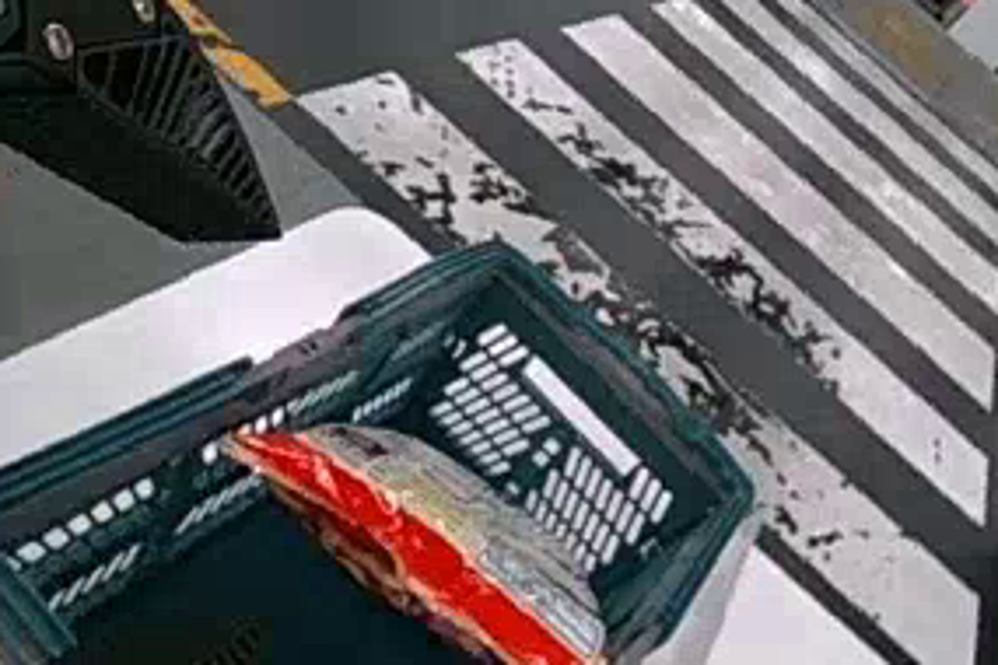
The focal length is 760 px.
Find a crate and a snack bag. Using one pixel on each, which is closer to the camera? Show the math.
Crate: pixel (716, 449), depth ≈ 40.4 cm
Snack bag: pixel (435, 568), depth ≈ 28.3 cm
Comparison: 28.3 < 40.4
Closer to the camera: snack bag
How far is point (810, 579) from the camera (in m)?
1.821
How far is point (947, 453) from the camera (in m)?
2.536
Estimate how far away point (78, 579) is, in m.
0.323
